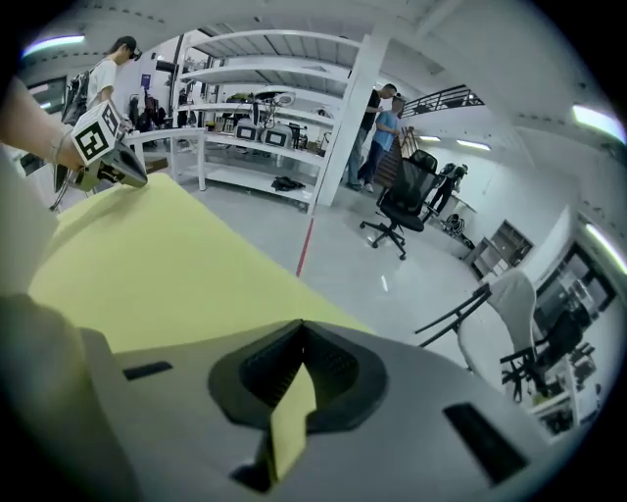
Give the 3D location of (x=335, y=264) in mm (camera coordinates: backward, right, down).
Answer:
(-1187, 256, 106)

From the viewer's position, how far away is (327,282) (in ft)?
3.348

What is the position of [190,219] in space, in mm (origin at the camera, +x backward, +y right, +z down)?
(-185, -168, -48)

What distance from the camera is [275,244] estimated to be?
1.190 metres

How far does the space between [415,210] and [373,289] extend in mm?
1209

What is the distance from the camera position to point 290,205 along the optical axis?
176.8 centimetres

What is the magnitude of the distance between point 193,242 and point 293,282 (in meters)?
0.132

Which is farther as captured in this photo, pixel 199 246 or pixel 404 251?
pixel 404 251

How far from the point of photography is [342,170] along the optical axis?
67.11 inches

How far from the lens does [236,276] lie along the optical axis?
0.469 feet

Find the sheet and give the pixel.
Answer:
[147,260]

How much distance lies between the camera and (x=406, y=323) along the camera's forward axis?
895mm

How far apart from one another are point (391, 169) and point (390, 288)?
410.3 cm

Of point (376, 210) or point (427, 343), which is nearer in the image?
point (427, 343)

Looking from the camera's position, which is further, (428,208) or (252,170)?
(252,170)

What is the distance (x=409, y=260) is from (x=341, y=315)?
73.46 inches

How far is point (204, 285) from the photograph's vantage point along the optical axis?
5.17 inches

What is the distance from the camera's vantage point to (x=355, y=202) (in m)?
2.106
